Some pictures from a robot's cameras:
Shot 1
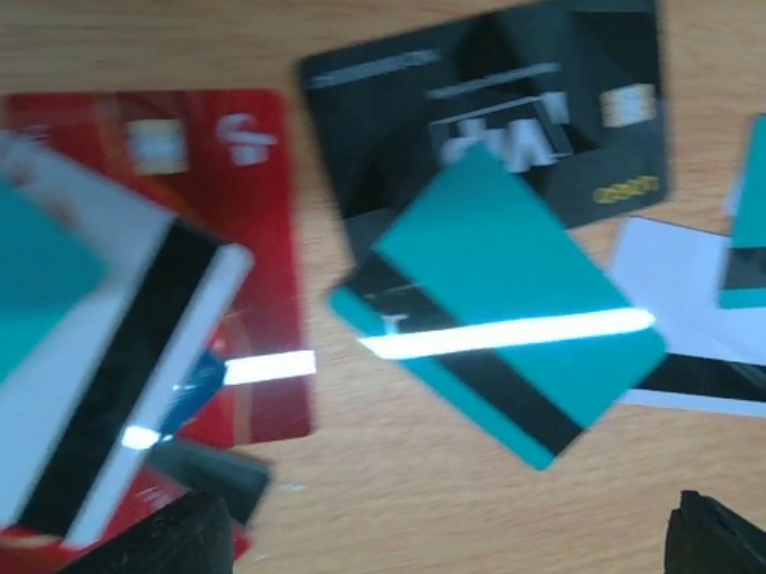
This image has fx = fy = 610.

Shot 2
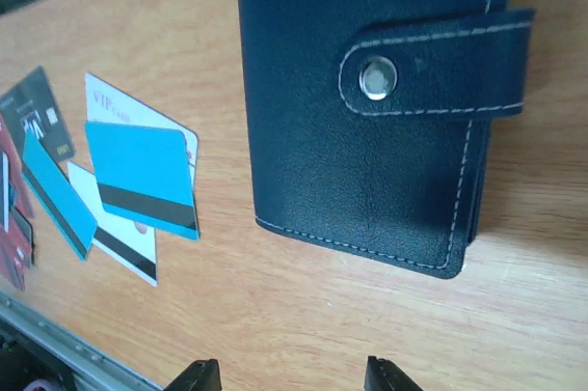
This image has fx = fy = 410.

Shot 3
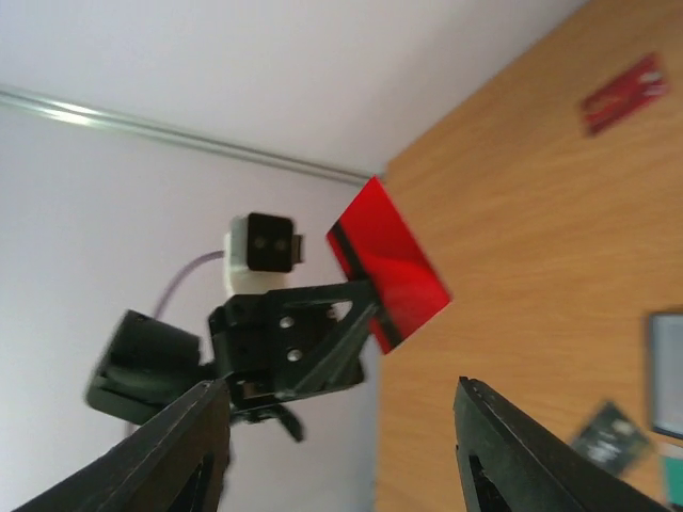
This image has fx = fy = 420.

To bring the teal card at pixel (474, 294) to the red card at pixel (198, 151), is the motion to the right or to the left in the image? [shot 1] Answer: Left.
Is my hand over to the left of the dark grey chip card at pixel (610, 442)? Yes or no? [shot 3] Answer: Yes.
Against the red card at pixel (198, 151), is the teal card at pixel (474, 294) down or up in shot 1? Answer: Down.
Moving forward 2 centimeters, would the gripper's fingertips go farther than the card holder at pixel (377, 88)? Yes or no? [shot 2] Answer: No.
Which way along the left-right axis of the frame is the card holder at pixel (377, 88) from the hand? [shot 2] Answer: Right.
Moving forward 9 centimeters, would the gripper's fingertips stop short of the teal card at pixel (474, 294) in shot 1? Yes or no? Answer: No.
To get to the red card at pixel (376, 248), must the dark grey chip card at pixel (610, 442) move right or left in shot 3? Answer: Left.
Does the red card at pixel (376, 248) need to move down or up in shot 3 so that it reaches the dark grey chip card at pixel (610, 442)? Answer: Down.
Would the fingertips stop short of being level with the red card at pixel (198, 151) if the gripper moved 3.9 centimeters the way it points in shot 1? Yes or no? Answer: Yes.
